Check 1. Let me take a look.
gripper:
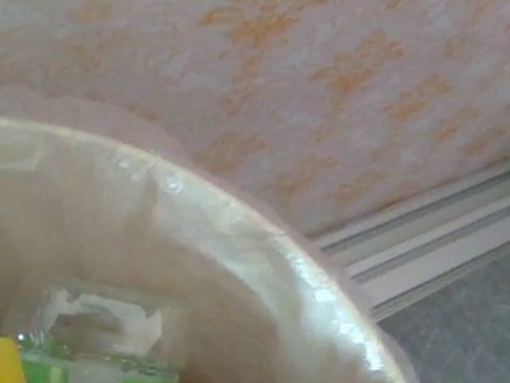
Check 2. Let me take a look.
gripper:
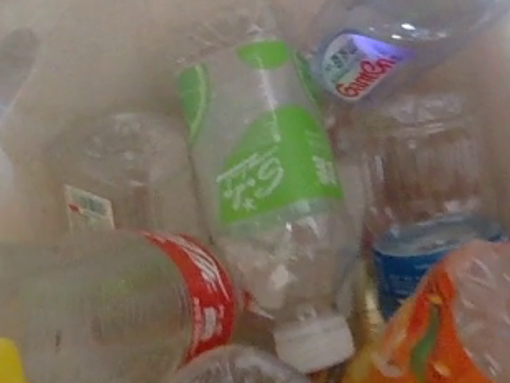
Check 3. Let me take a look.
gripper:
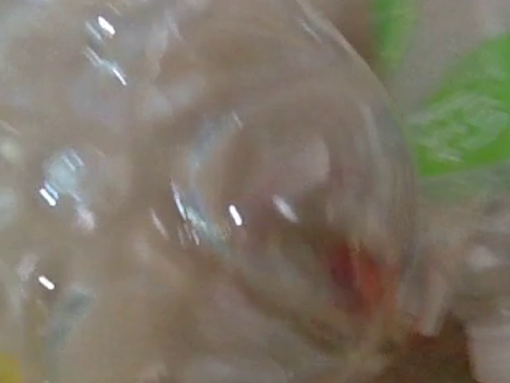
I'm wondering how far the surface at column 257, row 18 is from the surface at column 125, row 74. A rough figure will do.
About 47mm

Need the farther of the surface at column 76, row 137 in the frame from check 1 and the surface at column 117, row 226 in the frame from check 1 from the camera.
The surface at column 117, row 226 in the frame from check 1

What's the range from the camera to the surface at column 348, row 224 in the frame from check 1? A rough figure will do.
About 571mm

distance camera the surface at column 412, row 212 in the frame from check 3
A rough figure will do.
About 214mm

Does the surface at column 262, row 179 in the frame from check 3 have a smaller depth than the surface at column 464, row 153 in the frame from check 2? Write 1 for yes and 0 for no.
1

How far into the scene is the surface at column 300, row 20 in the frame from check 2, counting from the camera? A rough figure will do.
About 333mm

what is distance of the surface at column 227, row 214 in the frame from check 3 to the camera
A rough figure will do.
About 199mm

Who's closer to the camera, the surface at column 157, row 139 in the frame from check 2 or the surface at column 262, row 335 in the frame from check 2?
The surface at column 262, row 335 in the frame from check 2

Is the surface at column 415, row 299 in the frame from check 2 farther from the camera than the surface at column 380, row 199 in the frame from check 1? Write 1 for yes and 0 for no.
0

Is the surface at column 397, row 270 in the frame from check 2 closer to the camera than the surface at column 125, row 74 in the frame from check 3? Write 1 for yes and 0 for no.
0

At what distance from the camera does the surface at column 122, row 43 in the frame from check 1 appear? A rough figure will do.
About 240mm

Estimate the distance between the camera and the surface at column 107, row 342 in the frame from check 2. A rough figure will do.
About 205mm

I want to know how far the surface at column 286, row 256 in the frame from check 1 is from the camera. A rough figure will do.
About 195mm

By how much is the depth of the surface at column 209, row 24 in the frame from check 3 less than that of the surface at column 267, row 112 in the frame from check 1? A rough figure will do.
131mm

